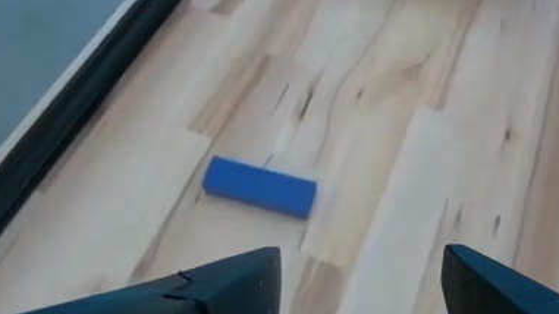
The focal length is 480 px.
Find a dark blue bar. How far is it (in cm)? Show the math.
Pixel: (261, 187)
Edges: (206, 172), (313, 202)
Size in the image = √((313 - 206)² + (202 - 172)²) = 111 px
Real size ≈ 7.7 cm
Depth = focal length · real size / size in the image = 480 · 7.7 / 111 = 33.3 cm
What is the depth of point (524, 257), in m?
0.319
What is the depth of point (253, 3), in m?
0.422
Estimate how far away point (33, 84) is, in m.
1.405
